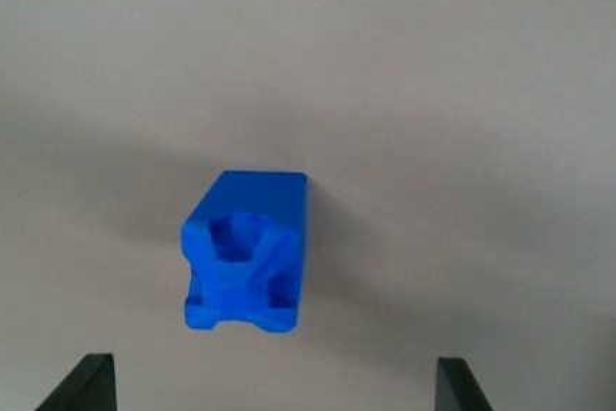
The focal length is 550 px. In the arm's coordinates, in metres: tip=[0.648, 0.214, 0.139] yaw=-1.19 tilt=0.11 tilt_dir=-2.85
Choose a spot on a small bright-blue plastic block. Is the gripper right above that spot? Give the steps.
Small bright-blue plastic block: pixel (245, 231)
Spot straight below the gripper: (297, 264)
Offset right in the picture: about -0.020 m
Offset up in the picture: about 0.012 m
Picture right, in the arm's axes = (cos(yaw), sin(yaw)) = (cos(-1.19), sin(-1.19)) = (0.372, -0.928)
Picture up, in the arm's axes = (-sin(yaw), cos(yaw)) = (0.928, 0.372)
Move = offset right * picture right + offset up * picture up = -0.020 * (0.372, -0.928) + 0.012 * (0.928, 0.372) = (0.004, 0.023) m
Target = tip + move = (0.648, 0.214) + (0.004, 0.023) = (0.652, 0.237) m
Length of the move = sqrt(0.004^2 + 0.023^2) = 0.023 m
Lined up (within 0.02 m)? 0.023 >= 0.02, so no
